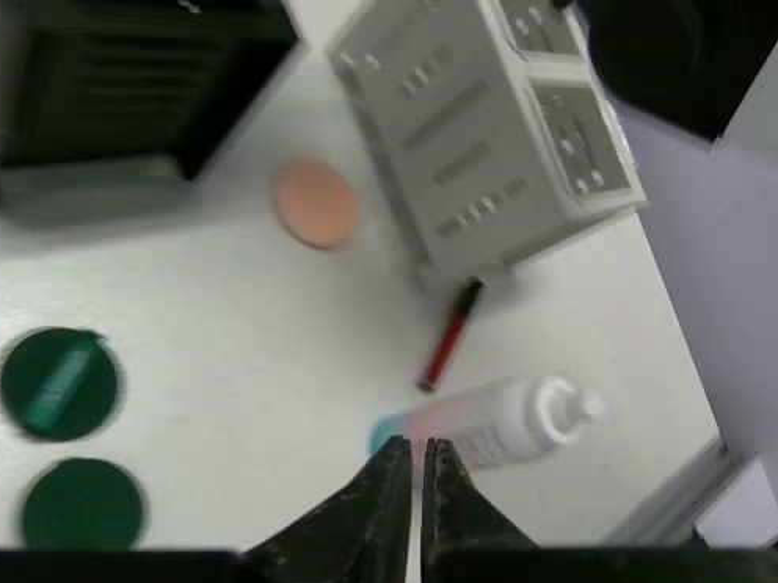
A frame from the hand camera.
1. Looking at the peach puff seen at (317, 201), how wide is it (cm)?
6.2 cm
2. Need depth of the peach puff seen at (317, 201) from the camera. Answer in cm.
39.5 cm
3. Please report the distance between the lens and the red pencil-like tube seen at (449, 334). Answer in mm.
441 mm
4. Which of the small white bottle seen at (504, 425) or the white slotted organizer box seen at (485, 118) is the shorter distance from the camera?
The small white bottle
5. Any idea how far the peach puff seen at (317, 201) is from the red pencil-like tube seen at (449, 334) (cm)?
12.7 cm
